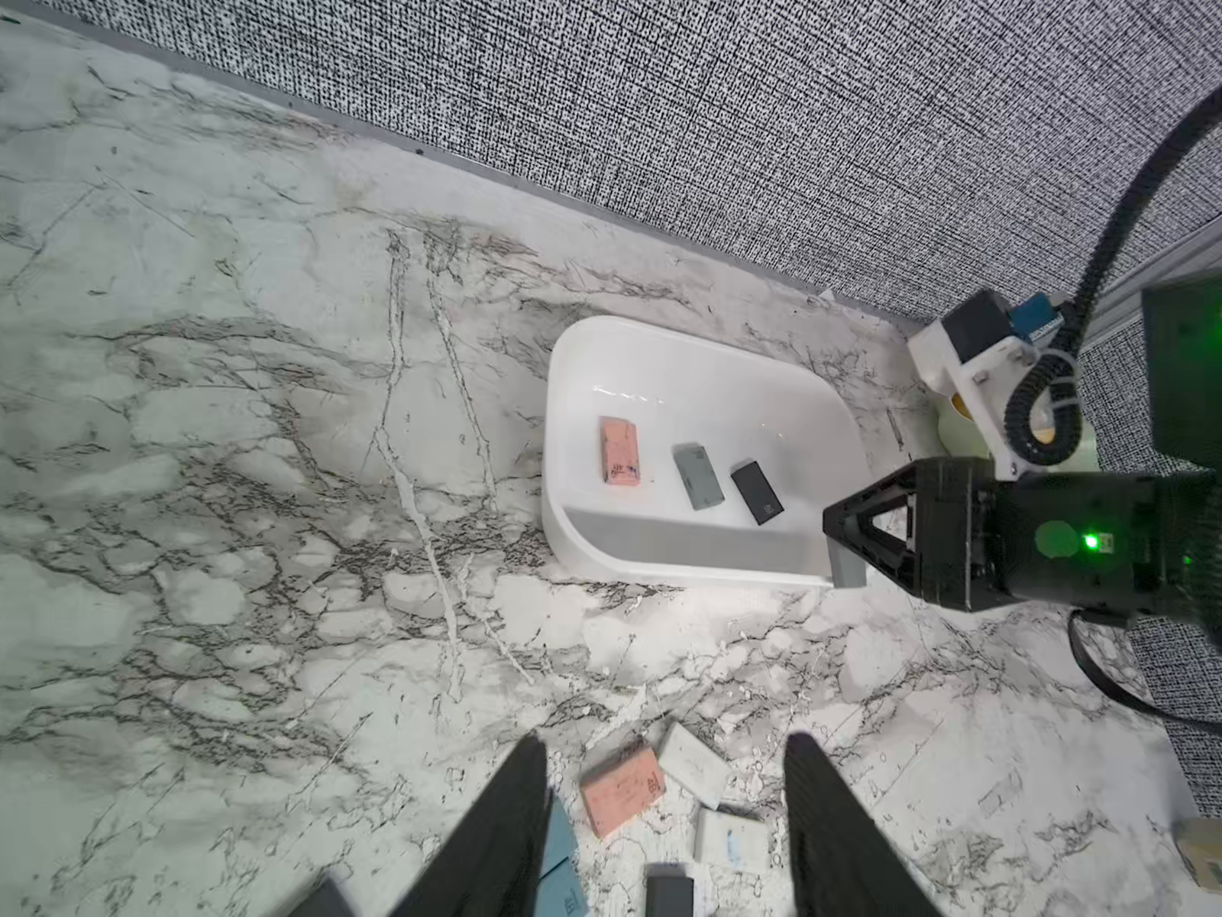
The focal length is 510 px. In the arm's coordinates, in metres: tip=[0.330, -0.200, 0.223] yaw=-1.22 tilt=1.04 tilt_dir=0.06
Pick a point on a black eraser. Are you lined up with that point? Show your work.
Black eraser: at (745, 475)
Where the gripper would land if it went straight down: (478, 762)
Gap right in the picture ~ 0.169 m
Gap up in the picture ~ 0.183 m
Picture right, in the arm's axes = (cos(yaw), sin(yaw)) = (cos(-1.22), sin(-1.22)) = (0.344, -0.939)
Picture up, in the arm's axes = (-sin(yaw), cos(yaw)) = (0.939, 0.344)
Move = gap right * picture right + gap up * picture up = 0.169 * (0.344, -0.939) + 0.183 * (0.939, 0.344) = (0.230, -0.096) m
Target = tip + move = (0.330, -0.200) + (0.230, -0.096) = (0.560, -0.296) m
Length of the move = sqrt(0.230**2 + (-0.096)**2) = 0.249 m
Lined up (within 0.02 m)? 0.249 >= 0.02, so no
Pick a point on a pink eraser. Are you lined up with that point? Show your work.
Pink eraser: at (619, 794)
Where the gripper would land if it went straight down: (478, 762)
Gap right in the picture ~ 0.074 m
Gap up in the picture ~ -0.014 m
Picture right, in the arm's axes = (cos(yaw), sin(yaw)) = (cos(-1.22), sin(-1.22)) = (0.344, -0.939)
Picture up, in the arm's axes = (-sin(yaw), cos(yaw)) = (0.939, 0.344)
Move = gap right * picture right + gap up * picture up = 0.074 * (0.344, -0.939) + (-0.014) * (0.939, 0.344) = (0.012, -0.074) m
Target = tip + move = (0.330, -0.200) + (0.012, -0.074) = (0.342, -0.274) m
Length of the move = sqrt(0.012**2 + (-0.074)**2) = 0.075 m
Lined up (within 0.02 m)? 0.075 >= 0.02, so no
